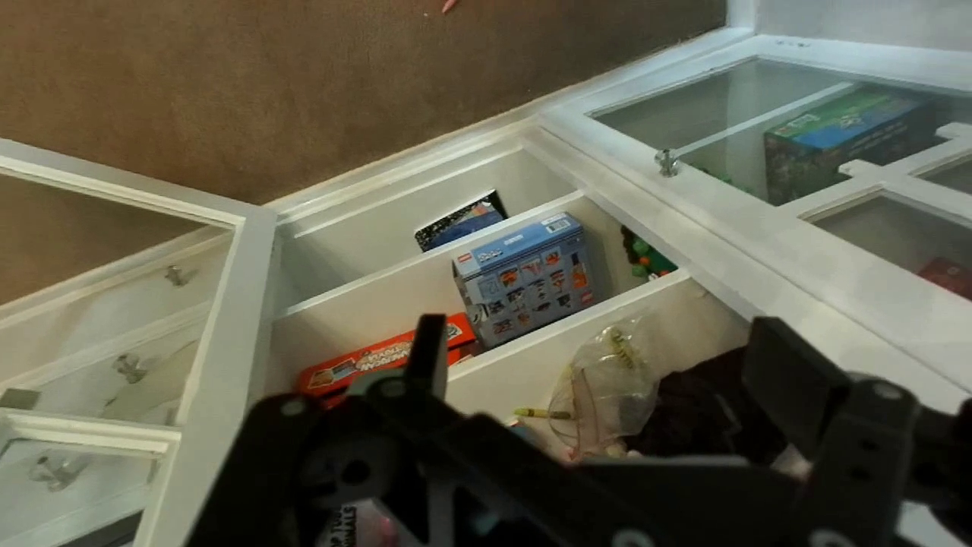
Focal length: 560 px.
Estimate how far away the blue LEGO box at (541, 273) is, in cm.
83.4
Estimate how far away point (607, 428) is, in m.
0.58
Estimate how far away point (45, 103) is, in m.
0.95
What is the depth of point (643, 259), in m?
0.89
